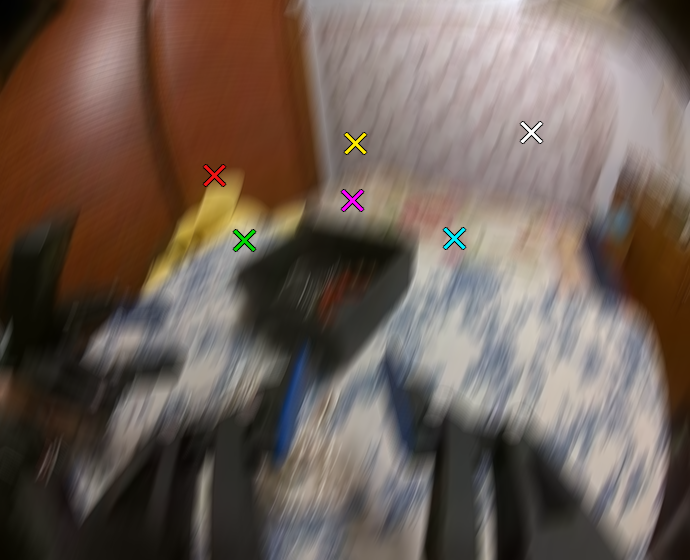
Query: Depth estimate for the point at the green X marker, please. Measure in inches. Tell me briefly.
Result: Maybe 16.6 inches.
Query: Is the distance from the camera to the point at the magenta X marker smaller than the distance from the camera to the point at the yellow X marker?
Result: yes
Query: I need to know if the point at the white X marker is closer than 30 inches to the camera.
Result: no
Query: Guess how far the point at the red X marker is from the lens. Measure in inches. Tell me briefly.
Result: Looks like 33.5 inches.
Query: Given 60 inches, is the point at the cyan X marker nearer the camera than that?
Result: yes
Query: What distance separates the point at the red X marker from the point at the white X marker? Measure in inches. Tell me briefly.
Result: approx 77.3 inches
